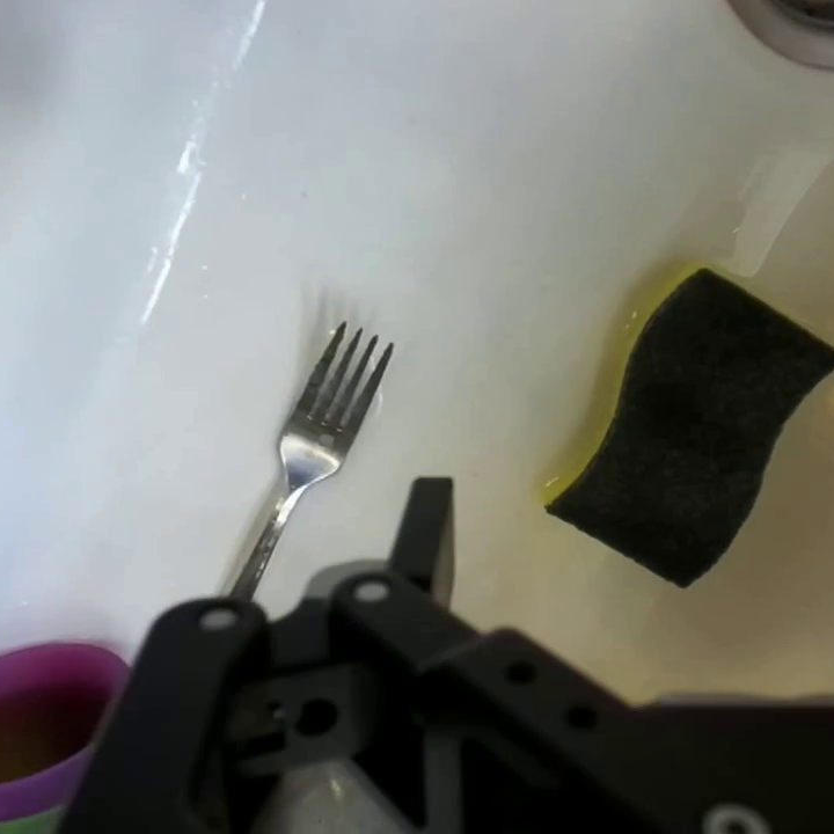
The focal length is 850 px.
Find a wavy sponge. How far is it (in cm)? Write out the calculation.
Location: (699, 429)
Edges: (609, 545), (761, 299)
Size in the image = sqrt((761 - 609)^2 + (545 - 299)^2) = 289 px
Actual size: about 11.5 cm
Distance = focal length * actual size / size in the image = 850 * 11.5 / 289 = 33.8 cm
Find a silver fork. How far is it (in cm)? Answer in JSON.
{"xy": [311, 451], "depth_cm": 34.3}
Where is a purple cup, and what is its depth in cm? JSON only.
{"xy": [21, 741], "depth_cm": 34.0}
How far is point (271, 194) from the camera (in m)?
0.316
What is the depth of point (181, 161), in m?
0.309
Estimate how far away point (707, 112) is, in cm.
32.2
